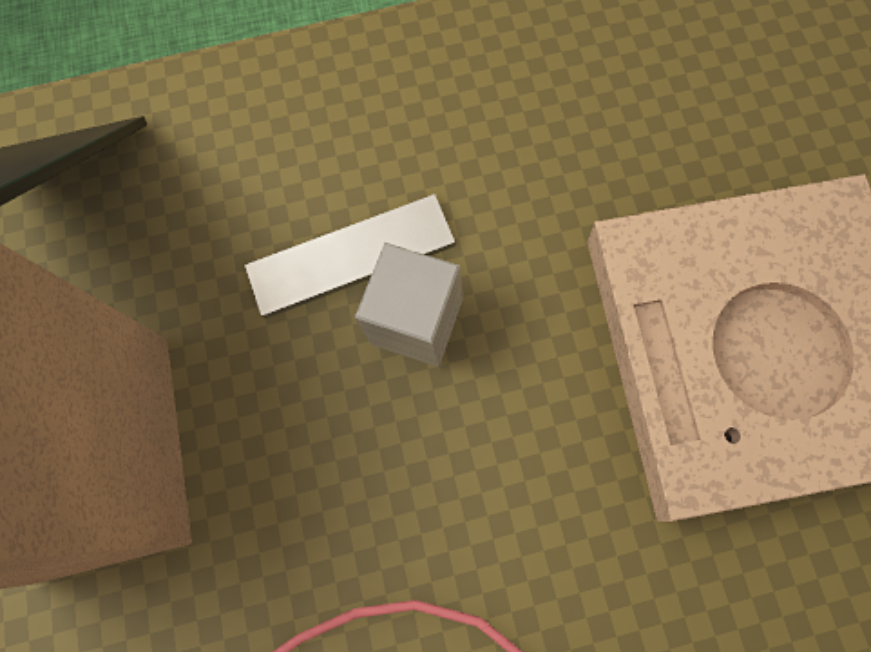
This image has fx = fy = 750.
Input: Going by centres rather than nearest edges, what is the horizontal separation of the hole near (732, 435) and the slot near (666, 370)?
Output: 3 cm
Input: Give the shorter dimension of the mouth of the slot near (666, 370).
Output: 1 cm
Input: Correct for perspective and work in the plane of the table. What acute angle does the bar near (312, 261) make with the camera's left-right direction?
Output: 21°
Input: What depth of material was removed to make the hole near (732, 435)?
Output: 1 cm
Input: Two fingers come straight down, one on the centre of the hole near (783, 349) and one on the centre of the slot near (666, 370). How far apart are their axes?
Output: 4 cm
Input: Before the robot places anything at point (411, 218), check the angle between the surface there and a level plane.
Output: 0°
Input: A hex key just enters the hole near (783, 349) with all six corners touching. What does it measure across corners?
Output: 5 cm
